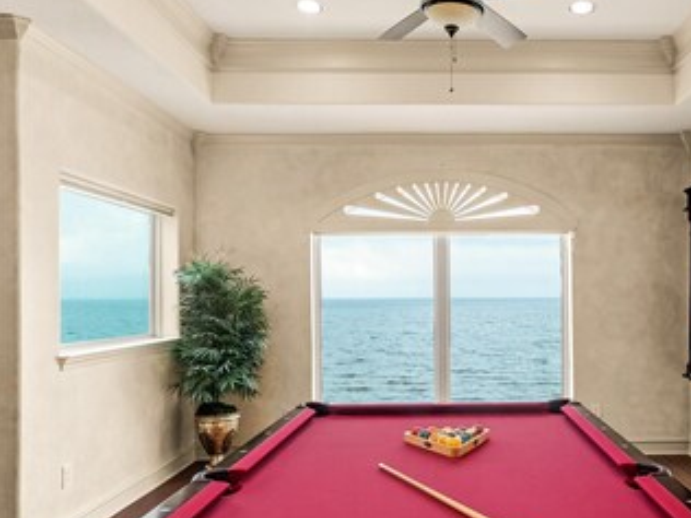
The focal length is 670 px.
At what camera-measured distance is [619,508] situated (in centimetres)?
160

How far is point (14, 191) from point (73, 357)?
88 cm

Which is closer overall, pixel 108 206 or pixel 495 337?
pixel 108 206

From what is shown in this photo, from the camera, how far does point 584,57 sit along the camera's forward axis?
165 inches

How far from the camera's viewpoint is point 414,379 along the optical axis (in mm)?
5799

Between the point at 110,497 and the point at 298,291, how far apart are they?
189cm

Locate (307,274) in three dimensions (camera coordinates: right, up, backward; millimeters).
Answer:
(-253, -128, -5190)

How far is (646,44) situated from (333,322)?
10.1 ft

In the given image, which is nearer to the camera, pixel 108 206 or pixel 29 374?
pixel 29 374

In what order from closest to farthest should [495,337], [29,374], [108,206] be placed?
[29,374], [108,206], [495,337]

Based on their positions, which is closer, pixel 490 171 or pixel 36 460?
pixel 36 460

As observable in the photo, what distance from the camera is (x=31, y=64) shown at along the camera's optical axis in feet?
11.6

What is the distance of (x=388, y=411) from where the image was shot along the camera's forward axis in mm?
3077

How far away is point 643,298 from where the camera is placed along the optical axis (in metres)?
4.80

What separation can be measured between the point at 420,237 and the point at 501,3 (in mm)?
1974

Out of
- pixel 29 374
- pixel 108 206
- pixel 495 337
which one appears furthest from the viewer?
pixel 495 337

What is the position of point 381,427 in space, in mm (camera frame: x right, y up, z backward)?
(163, -719, -2811)

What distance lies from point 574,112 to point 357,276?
2.16 metres

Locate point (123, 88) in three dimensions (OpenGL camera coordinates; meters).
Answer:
(-1.25, 0.98, -4.33)

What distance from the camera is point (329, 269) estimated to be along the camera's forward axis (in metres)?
5.43

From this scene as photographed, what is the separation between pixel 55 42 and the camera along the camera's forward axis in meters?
3.69

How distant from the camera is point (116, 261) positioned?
467cm

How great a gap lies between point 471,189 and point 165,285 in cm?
231
